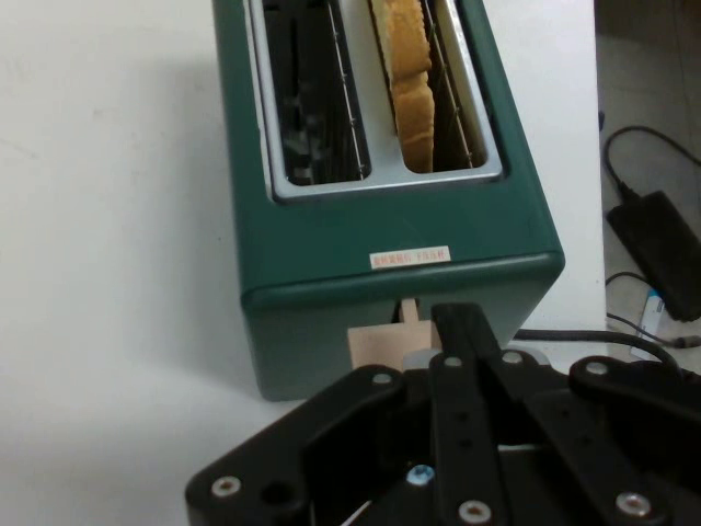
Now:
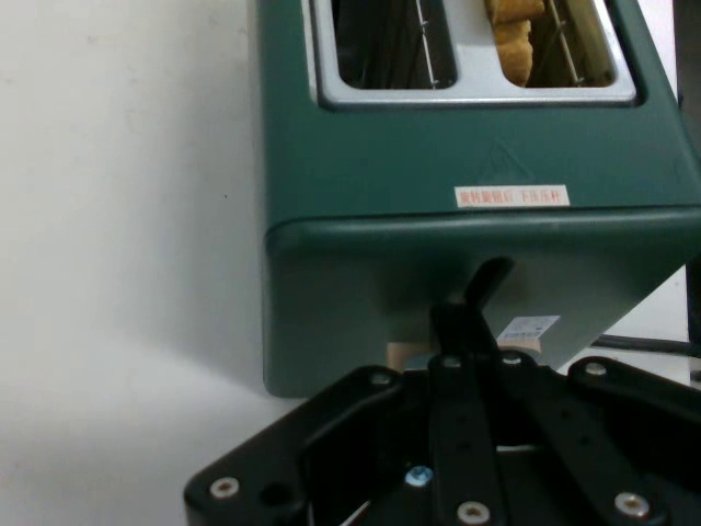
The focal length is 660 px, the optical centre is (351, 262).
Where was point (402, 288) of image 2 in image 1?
[344, 323]
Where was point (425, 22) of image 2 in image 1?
[353, 119]
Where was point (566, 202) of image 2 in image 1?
[448, 258]
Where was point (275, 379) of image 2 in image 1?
[267, 390]
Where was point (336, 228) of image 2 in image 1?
[289, 290]
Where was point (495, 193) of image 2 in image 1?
[398, 256]
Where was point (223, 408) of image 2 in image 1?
[229, 412]
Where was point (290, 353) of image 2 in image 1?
[273, 370]
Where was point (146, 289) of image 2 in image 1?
[160, 322]
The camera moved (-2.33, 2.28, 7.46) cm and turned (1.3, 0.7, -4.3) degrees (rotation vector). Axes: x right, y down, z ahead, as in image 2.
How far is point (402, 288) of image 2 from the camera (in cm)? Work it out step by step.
Match in image 1: (344, 323)
Lens distortion: small
Corrected for the turn = (344, 323) rotated by (-1.3, -0.7, 4.3) degrees = (331, 337)
Disparity in x = 331 - 402 = -71 px
Pixels from centre = 331 - 351 = -20 px
Depth = (focal length × move right - pixels from centre × move ahead) / disparity = (660 × (-2.33) - (-20) × 7.46) / (-71) = (-1537.8 - (-149.2)) / (-71) = -1388.6 / (-71) = 19.6 cm
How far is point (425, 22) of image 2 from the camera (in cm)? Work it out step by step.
Match in image 1: (353, 119)
Lens distortion: small
Corrected for the turn = (353, 119) rotated by (-1.3, -0.7, 4.3) degrees = (355, 135)
Disparity in y = 135 - 22 = 113 px
Pixels from centre = 135 - 262 = -127 px
Depth = (focal length × move down - pixels from centre × move ahead) / disparity = (660 × 2.28 - (-127) × 7.46) / 113 = (1504.8 - (-947.42)) / 113 = 2452.22 / 113 = 21.7 cm
